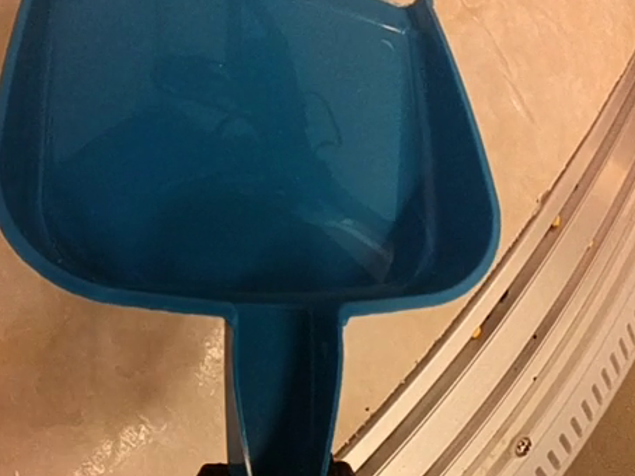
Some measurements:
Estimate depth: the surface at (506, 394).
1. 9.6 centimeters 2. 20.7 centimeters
2. 20.7 centimeters
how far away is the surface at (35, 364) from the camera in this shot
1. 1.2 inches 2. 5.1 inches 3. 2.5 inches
2. 5.1 inches
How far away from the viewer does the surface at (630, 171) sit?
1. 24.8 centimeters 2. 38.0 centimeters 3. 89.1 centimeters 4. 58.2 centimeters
1. 24.8 centimeters
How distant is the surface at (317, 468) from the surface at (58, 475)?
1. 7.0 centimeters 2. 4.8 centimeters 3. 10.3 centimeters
3. 10.3 centimeters
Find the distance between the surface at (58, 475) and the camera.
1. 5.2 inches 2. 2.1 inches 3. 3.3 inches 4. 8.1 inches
1. 5.2 inches
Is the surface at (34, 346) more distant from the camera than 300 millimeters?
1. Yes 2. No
2. No
